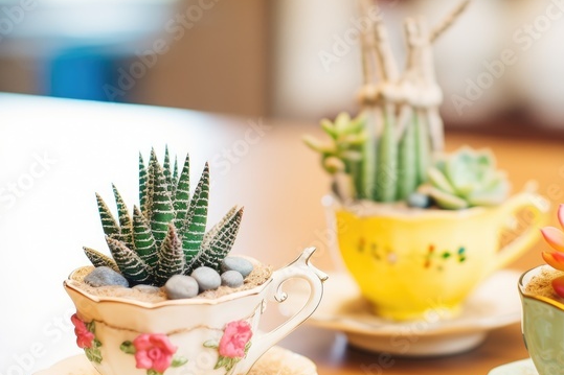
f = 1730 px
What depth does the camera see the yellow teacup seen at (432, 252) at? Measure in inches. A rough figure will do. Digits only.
37
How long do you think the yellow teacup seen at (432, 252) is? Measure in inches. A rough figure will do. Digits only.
4
